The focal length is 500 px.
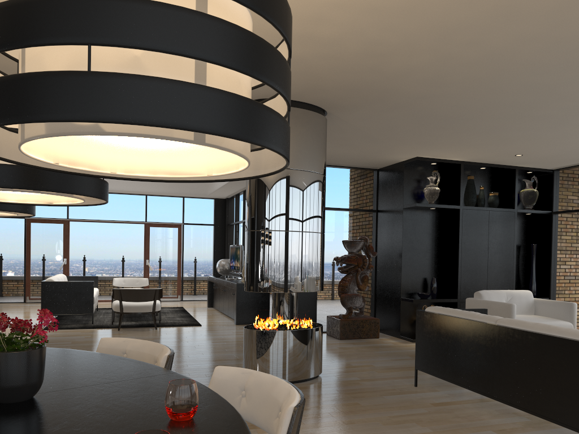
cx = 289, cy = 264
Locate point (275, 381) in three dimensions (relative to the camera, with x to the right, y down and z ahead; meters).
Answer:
(-0.05, 0.42, 1.80)

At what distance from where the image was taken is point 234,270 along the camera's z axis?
1034cm

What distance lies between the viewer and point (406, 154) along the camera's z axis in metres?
7.18

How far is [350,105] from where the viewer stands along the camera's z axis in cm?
492

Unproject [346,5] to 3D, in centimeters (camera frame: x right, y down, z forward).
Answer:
(34, -153, 296)

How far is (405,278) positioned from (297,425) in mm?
6405

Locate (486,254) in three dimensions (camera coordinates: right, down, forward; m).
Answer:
(3.06, -0.16, 7.75)

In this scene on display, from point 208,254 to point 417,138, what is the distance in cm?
815

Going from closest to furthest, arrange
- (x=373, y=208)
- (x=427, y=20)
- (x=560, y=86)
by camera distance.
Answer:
1. (x=427, y=20)
2. (x=560, y=86)
3. (x=373, y=208)

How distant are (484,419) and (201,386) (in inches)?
113

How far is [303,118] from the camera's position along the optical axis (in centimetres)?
482

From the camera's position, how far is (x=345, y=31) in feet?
10.8

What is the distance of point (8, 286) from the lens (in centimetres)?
1181

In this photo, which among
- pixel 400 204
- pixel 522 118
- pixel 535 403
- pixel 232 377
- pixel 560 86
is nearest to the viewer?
pixel 232 377

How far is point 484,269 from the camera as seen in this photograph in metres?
7.75

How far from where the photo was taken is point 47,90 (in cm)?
64

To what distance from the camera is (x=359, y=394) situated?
179 inches

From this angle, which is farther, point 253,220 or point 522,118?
point 522,118

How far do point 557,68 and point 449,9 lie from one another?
143cm

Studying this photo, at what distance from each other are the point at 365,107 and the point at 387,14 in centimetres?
192

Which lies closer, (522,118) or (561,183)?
(522,118)

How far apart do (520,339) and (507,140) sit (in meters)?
3.55

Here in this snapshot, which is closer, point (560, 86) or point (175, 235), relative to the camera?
point (560, 86)
